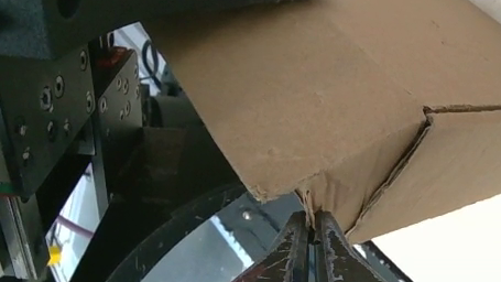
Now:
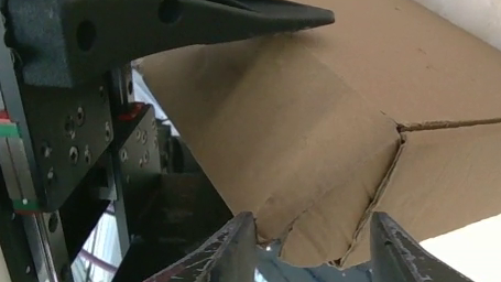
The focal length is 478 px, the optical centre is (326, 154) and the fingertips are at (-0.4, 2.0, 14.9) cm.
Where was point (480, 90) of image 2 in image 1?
[495, 72]
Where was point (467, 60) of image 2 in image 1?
[478, 38]
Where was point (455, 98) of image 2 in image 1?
[473, 80]
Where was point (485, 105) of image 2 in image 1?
[500, 88]
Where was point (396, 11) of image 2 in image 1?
out of view
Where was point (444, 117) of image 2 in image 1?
[466, 100]
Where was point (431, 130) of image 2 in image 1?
[454, 113]
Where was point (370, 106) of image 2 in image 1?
[394, 82]
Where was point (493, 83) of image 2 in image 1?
out of view
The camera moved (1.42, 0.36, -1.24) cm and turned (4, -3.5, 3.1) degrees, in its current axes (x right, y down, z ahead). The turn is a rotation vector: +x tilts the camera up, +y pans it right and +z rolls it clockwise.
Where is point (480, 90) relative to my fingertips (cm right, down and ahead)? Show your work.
Same point in image 1: (495, 72)
Lens distortion: small
Without the rotation = (495, 72) rotated by (-4, 3.5, -3.1) degrees = (523, 95)
Shift in x = 523 - 480 = 43 px
Pixels from centre = 523 - 326 = 197 px
Depth = (focal length · move right - pixels from centre · move ahead) / shift = (478 · 1.42 - 197 · (-1.24)) / 43 = (678.76 - (-244.28)) / 43 = 923.04 / 43 = 21.5 cm
Right of the camera = (x - centre x) · depth / focal length = (480 - 326) · 21.5 / 478 = 6.9 cm
Down from the camera = (y - centre y) · depth / focal length = (90 - 154) · 21.5 / 478 = -2.9 cm
Offset = (right, down, depth) - fingertips = (6.9, -2.9, 21.5) - (-0.4, 2.0, 14.9) = (7.3, -4.9, 6.6) cm
Between the fingers? no
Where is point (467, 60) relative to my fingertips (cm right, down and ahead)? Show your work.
Same point in image 1: (478, 38)
Lens distortion: small
Without the rotation = (478, 38) rotated by (-4, 3.5, -3.1) degrees = (503, 62)
Shift in x = 503 - 467 = 36 px
Pixels from centre = 503 - 326 = 177 px
Depth = (focal length · move right - pixels from centre · move ahead) / shift = (478 · 1.42 - 177 · (-1.24)) / 36 = (678.76 - (-219.48)) / 36 = 898.24 / 36 = 25.0 cm
Right of the camera = (x - centre x) · depth / focal length = (467 - 326) · 25.0 / 478 = 7.4 cm
Down from the camera = (y - centre y) · depth / focal length = (60 - 154) · 25.0 / 478 = -4.9 cm
Offset = (right, down, depth) - fingertips = (7.4, -4.9, 25.0) - (-0.4, 2.0, 14.9) = (7.8, -6.9, 10.1) cm
Between the fingers? no
